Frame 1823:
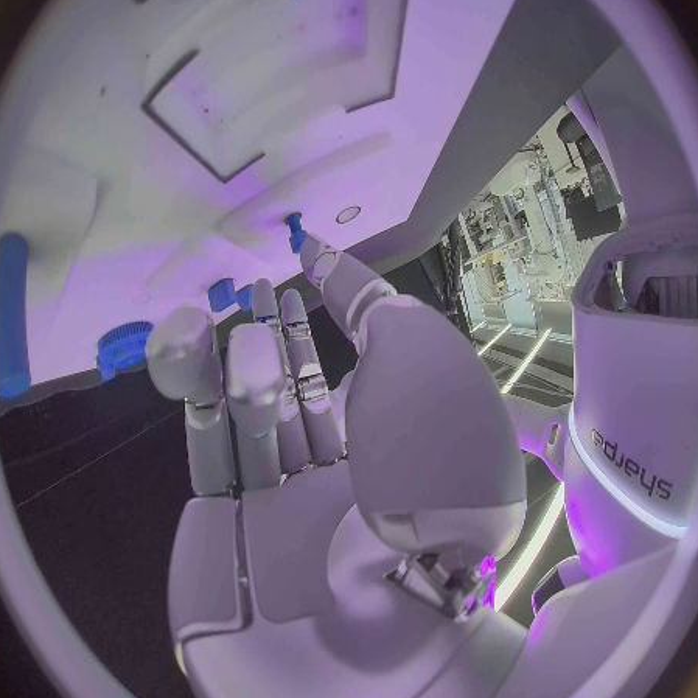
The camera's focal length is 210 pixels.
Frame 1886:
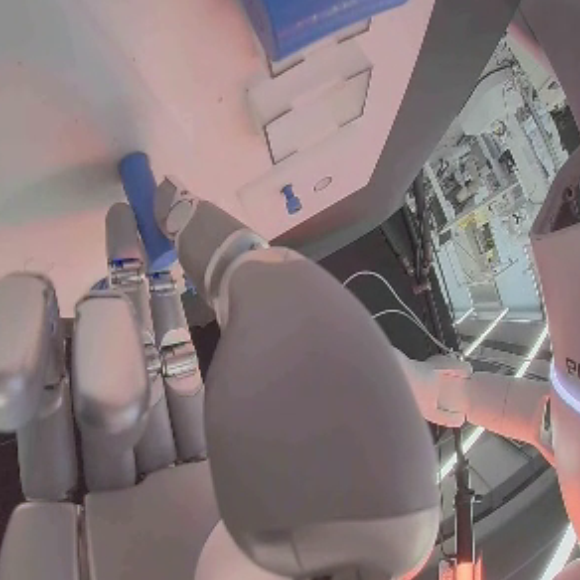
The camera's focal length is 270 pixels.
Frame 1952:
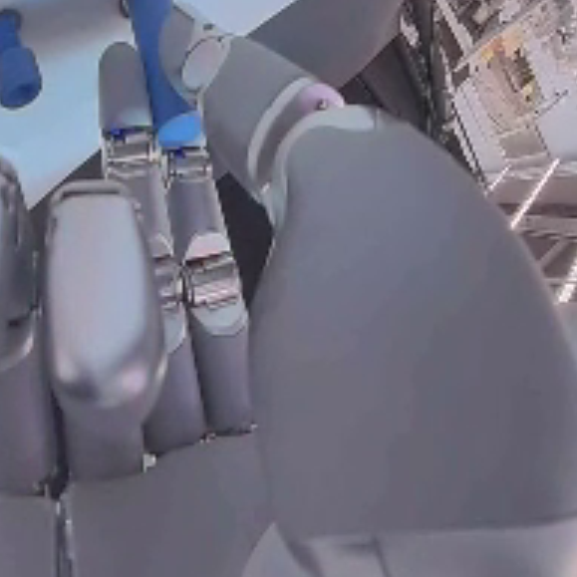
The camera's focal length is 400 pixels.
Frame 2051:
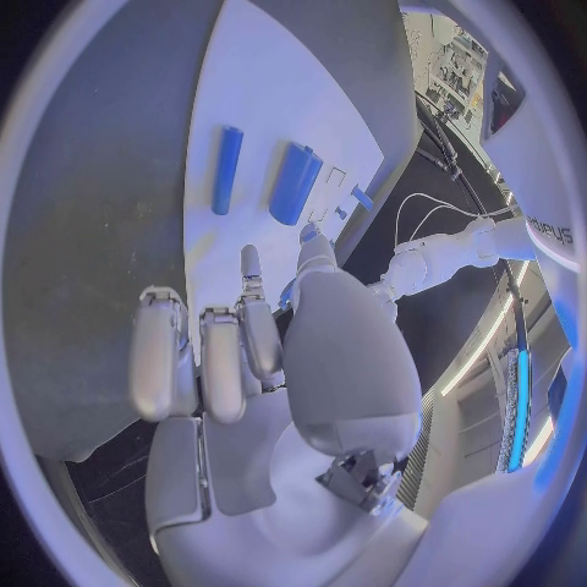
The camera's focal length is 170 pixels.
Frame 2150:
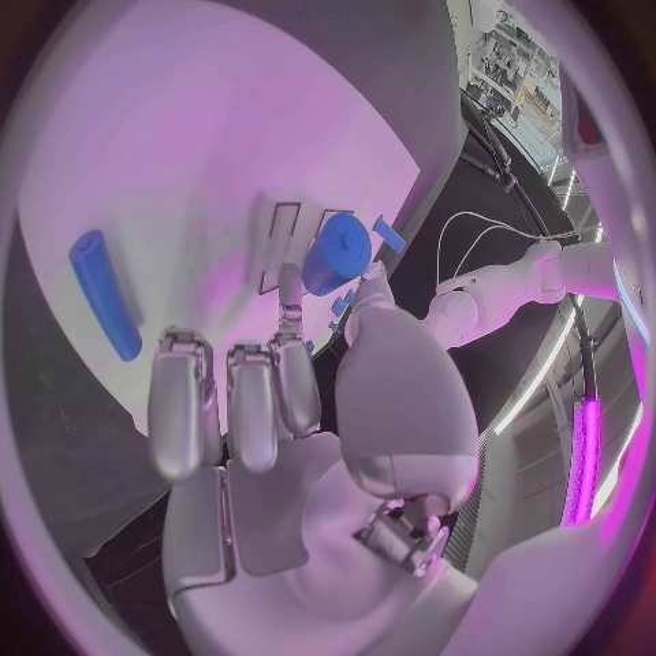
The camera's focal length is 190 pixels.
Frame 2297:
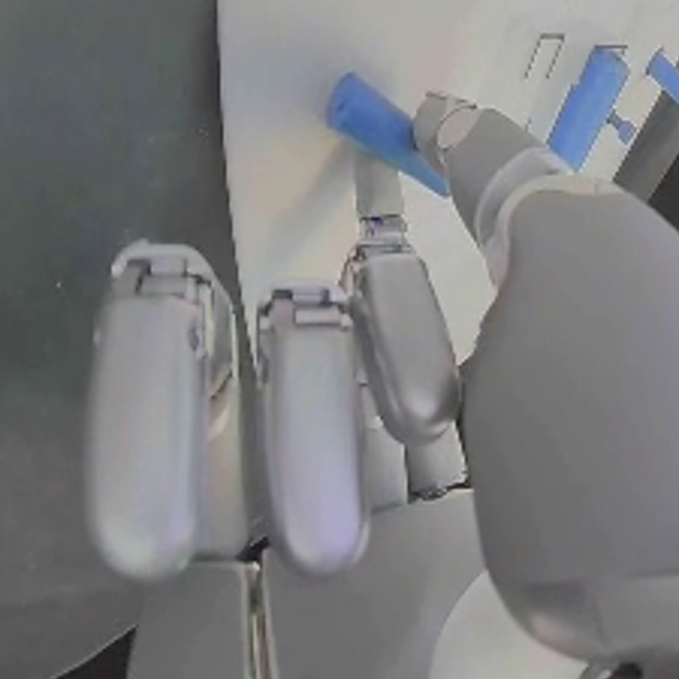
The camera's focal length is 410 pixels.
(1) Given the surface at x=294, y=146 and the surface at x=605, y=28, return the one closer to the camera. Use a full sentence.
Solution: The nearer to the camera, of the surface at x=294, y=146 and the surface at x=605, y=28, is the surface at x=294, y=146.
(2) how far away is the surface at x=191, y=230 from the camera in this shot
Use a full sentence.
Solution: The camera sees the surface at x=191, y=230 at a depth of 131 millimetres.
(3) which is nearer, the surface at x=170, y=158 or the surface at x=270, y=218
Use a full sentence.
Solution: Of the surface at x=170, y=158 and the surface at x=270, y=218, the shallower in depth is the surface at x=170, y=158.
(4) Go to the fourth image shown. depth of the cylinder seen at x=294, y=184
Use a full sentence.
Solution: The cylinder seen at x=294, y=184 appears at a camera distance of 141 millimetres.
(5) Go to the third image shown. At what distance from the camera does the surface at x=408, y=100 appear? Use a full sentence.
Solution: The surface at x=408, y=100 lies at roughly 669 millimetres from the camera.
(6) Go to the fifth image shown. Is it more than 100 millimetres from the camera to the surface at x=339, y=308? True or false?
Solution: True.
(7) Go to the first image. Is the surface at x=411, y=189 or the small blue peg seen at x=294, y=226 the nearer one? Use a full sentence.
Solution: From the camera's viewpoint, the closer of the surface at x=411, y=189 and the small blue peg seen at x=294, y=226 is the small blue peg seen at x=294, y=226.
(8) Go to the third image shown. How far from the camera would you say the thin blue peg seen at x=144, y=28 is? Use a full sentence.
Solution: From the lens, the thin blue peg seen at x=144, y=28 is about 113 millimetres away.
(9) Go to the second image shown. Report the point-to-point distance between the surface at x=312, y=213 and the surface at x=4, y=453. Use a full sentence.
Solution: Between the surface at x=312, y=213 and the surface at x=4, y=453, the distance is 828 millimetres.
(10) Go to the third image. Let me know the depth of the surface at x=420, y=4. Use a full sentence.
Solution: The surface at x=420, y=4 sits 551 millimetres from the camera.
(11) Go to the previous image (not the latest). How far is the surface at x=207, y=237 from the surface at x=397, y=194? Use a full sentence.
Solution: Taking depth into account, the surface at x=207, y=237 and the surface at x=397, y=194 are 254 millimetres apart.
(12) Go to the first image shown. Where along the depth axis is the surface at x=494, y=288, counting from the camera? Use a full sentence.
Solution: The range from the camera to the surface at x=494, y=288 is 3014 millimetres.
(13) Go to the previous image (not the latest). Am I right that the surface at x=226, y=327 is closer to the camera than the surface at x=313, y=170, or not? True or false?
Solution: False.
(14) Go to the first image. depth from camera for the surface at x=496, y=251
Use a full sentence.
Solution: In camera coordinates, the surface at x=496, y=251 has a depth of 2684 millimetres.
